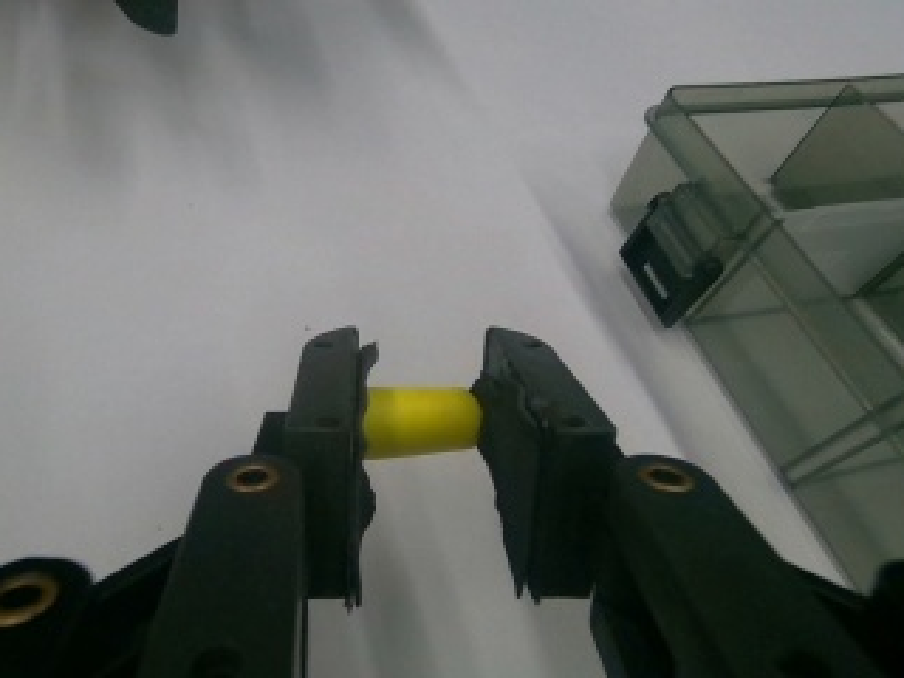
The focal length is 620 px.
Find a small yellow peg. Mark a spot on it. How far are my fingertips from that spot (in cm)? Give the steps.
Where the fingertips would meet: at (417, 386), depth ~ 11.2 cm
Small yellow peg: at (422, 422), depth ~ 9.7 cm
Ahead = object depth - fingertip depth = 9.7 - 11.2 = -1.5 cm
Right of the fingertips ~ 0.0 cm
Down from the fingertips ~ 0.5 cm
Total distance = sqrt(ahead**2 + right**2 + down**2) = sqrt((-1.5)**2 + 0.0**2 + 0.5**2) = 1.6 cm
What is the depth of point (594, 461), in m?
0.07
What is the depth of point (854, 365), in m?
0.12
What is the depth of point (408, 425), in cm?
9.6
